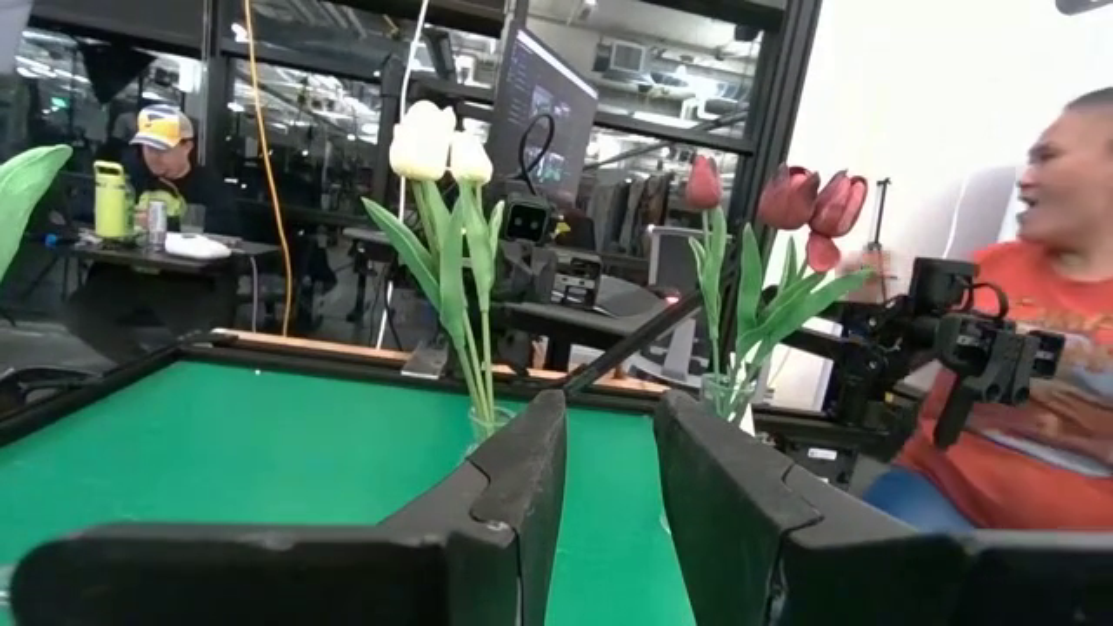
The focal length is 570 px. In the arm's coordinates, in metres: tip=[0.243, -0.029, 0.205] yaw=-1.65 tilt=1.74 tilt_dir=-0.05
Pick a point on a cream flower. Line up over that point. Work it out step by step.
Cream flower: pixel (423, 133)
Spot straight below the gripper: below the image
Offset right in the image ≈ -0.102 m
Offset up in the image ≈ 0.226 m
Image right, in the arm's axes = (cos(yaw), sin(yaw)) = (cos(-1.65), sin(-1.65)) = (-0.079, -0.997)
Image up, in the arm's axes = (-sin(yaw), cos(yaw)) = (0.997, -0.079)
Move = offset right × image right + offset up × image up = -0.102 × (-0.079, -0.997) + 0.226 × (0.997, -0.079) = (0.233, 0.084) m
Target = tip + move = (0.243, -0.029) + (0.233, 0.084) = (0.476, 0.055) m
Distance to move = √(0.233² + 0.084²) = 0.248 m
Lined up before moving (within 0.02 m)? 0.248 ≥ 0.02, so no
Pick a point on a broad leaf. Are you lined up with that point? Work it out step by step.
Broad leaf: pixel (28, 171)
Spot straight below the gripper: below the image
Offset right in the image ≈ -0.209 m
Offset up in the image ≈ 0.104 m
Image right, in the arm's axes = (cos(yaw), sin(yaw)) = (cos(-1.65), sin(-1.65)) = (-0.079, -0.997)
Image up, in the arm's axes = (-sin(yaw), cos(yaw)) = (0.997, -0.079)
Move = offset right × image right + offset up × image up = -0.209 × (-0.079, -0.997) + 0.104 × (0.997, -0.079) = (0.120, 0.200) m
Target = tip + move = (0.243, -0.029) + (0.120, 0.200) = (0.363, 0.171) m
Distance to move = √(0.120² + 0.200²) = 0.233 m
Lined up (within 0.02 m)? 0.233 ≥ 0.02, so no
